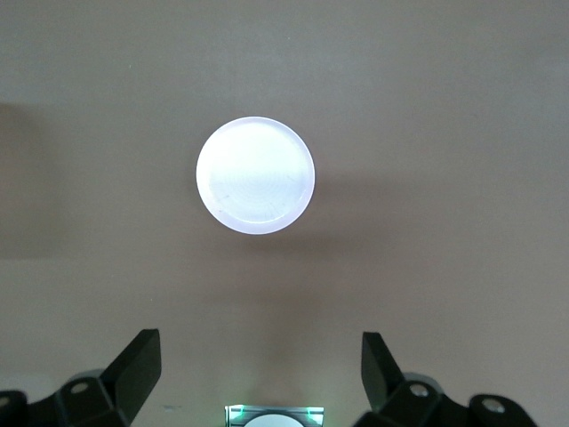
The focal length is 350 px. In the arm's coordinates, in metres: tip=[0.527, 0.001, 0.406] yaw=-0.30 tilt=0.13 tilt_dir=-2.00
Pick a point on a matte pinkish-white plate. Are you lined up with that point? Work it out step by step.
Matte pinkish-white plate: at (255, 174)
Going straight down, the gripper lands at: (281, 191)
Offset right in the picture ~ -0.041 m
Offset up in the picture ~ 0.027 m
Picture right, in the arm's axes = (cos(yaw), sin(yaw)) = (cos(-0.30), sin(-0.30)) = (0.955, -0.296)
Picture up, in the arm's axes = (-sin(yaw), cos(yaw)) = (0.296, 0.955)
Move = offset right * picture right + offset up * picture up = -0.041 * (0.955, -0.296) + 0.027 * (0.296, 0.955) = (-0.031, 0.038) m
Target = tip + move = (0.527, 0.001) + (-0.031, 0.038) = (0.496, 0.039) m
Length of the move = sqrt((-0.031)**2 + 0.038**2) = 0.049 m
Lined up (within 0.02 m)? 0.049 >= 0.02, so no
